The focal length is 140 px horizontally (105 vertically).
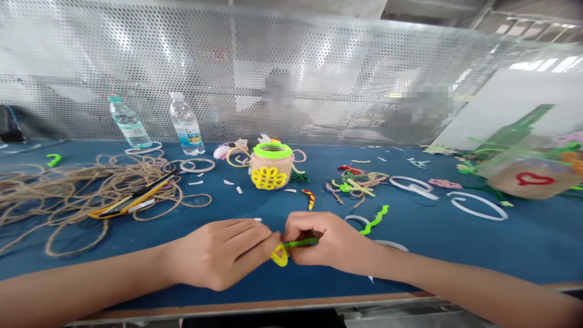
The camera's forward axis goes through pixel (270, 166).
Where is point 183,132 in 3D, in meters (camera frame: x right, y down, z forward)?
(-0.260, -0.133, 0.432)

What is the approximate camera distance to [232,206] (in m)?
0.282

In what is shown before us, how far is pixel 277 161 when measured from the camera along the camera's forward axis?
0.271 metres

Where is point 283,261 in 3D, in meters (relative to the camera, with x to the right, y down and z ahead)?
(0.013, 0.124, 0.143)

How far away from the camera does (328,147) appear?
65.9 centimetres

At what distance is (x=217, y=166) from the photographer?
0.429m

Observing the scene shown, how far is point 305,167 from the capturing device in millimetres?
452

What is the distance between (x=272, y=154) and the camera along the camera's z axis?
27.0 cm

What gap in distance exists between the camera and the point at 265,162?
275 mm

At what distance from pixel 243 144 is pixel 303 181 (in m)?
0.308

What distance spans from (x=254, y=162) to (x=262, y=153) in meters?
0.035

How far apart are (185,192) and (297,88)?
118.7 cm

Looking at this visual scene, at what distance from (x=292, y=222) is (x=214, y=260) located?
0.301 feet

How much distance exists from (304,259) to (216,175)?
1.019 feet

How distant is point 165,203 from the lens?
0.897 feet

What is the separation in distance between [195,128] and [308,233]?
47.2cm

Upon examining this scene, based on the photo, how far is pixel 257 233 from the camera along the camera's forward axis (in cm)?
14.5

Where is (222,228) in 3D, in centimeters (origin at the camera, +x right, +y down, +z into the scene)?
(-4.8, 8.3, 14.5)
